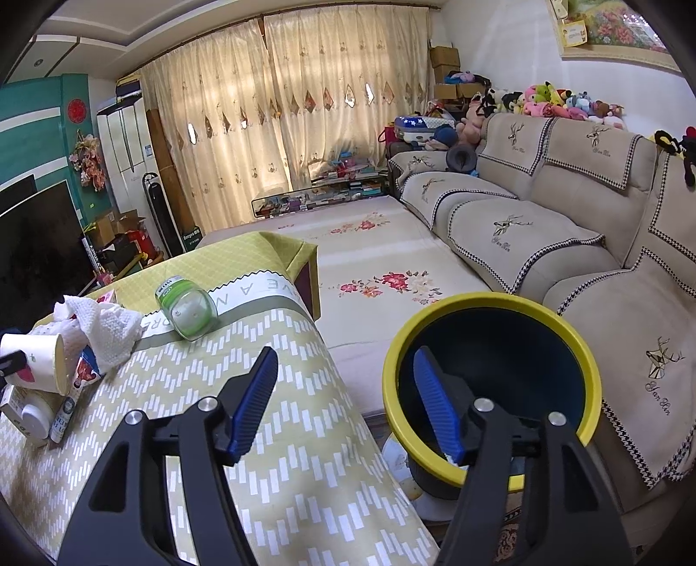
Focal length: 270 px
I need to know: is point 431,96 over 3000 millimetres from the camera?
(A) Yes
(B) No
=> B
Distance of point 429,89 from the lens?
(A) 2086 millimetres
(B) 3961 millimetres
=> A
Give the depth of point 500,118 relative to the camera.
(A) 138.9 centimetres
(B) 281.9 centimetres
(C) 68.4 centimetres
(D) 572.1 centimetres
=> A
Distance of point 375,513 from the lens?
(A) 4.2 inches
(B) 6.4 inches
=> A
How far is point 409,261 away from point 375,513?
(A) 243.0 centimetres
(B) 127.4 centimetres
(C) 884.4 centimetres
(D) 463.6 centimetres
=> B
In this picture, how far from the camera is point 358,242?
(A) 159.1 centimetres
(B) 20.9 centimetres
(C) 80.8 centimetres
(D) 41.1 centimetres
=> A
